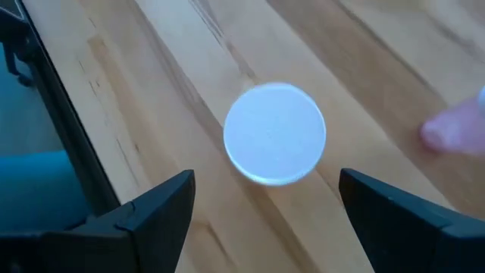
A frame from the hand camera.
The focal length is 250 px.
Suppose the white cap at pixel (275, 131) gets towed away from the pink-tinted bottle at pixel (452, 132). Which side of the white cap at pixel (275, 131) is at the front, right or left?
left
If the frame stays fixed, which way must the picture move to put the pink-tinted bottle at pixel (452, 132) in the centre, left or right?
left
